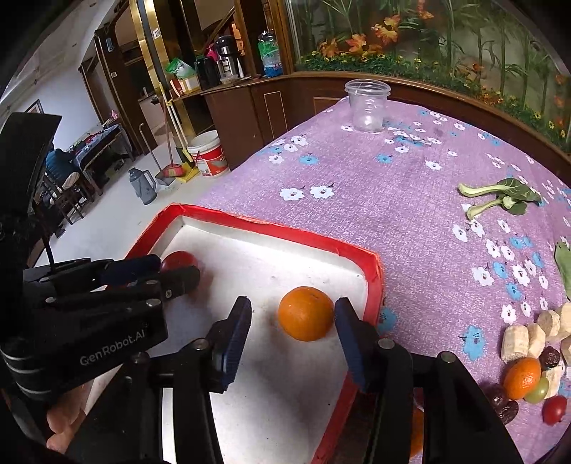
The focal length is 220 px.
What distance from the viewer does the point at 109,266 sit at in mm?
119

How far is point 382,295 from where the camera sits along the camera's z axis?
126 millimetres

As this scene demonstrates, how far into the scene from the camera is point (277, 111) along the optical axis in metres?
1.189

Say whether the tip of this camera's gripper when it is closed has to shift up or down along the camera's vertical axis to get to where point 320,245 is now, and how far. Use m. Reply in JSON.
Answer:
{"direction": "up", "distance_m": 0.036}

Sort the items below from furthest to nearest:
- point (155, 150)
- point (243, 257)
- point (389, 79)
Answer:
point (155, 150), point (389, 79), point (243, 257)

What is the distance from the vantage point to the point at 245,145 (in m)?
1.426

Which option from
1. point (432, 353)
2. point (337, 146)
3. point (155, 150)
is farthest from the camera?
point (155, 150)

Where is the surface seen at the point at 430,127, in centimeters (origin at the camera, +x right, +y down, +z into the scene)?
(28.3, -24.1, 33.3)

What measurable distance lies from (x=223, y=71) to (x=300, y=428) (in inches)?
69.65

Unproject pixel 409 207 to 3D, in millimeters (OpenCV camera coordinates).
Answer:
(125, -40, 206)

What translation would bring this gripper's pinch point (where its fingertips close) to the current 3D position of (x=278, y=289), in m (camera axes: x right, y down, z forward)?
(-0.011, -0.003, 0.034)

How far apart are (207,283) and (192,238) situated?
0.058 metres

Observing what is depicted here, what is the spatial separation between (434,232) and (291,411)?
7.71 inches

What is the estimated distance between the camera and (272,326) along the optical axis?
0.147 metres

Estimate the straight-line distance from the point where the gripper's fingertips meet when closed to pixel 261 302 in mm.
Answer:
37

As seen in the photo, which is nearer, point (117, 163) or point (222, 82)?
point (222, 82)

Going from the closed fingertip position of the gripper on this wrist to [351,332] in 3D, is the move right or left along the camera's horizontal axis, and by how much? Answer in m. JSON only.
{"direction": "right", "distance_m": 0.024}

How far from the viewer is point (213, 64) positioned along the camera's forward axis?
1.024m

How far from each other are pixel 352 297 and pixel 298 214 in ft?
0.343

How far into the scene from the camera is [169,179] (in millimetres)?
1871

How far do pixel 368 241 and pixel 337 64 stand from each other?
1.203 m

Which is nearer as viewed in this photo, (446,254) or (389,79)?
(446,254)

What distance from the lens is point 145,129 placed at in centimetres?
243.0

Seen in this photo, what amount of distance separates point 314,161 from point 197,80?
152.8 cm

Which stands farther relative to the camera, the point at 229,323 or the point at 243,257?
the point at 243,257

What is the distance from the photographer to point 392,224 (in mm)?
196

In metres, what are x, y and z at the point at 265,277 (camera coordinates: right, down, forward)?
(-0.020, 0.025, 0.171)
